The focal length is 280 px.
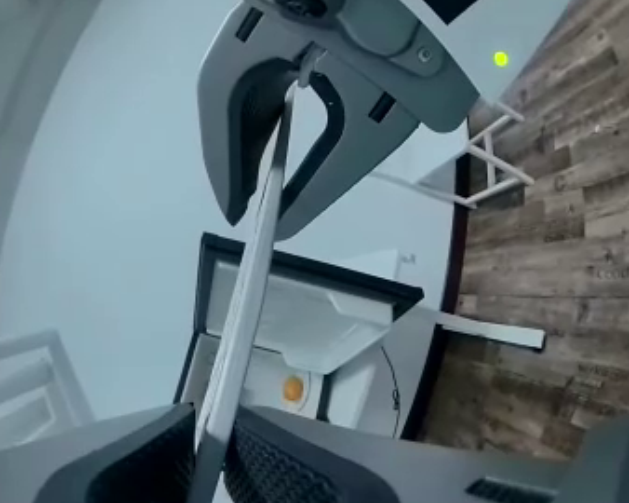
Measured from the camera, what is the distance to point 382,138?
0.128 meters

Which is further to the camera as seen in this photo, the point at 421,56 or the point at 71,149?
the point at 71,149

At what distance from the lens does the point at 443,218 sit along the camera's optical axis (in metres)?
1.487

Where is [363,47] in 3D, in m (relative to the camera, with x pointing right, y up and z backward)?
(0.025, 0.081, -0.106)

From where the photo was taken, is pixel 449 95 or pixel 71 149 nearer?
pixel 449 95

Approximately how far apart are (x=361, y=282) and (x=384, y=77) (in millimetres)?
482

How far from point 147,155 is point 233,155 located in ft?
4.142

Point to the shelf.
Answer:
(248, 287)

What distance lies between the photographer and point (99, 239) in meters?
1.014

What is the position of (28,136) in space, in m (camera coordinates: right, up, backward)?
(-1.440, 0.667, -0.921)

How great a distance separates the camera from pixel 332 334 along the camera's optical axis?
2.179 ft

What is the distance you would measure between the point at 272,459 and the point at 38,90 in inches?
76.91

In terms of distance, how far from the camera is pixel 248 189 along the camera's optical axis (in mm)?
154

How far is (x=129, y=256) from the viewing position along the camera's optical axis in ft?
3.443

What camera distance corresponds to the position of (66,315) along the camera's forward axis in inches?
37.51

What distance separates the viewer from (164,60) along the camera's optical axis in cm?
115.8

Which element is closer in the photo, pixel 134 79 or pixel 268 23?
pixel 268 23

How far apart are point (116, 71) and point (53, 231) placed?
0.929m
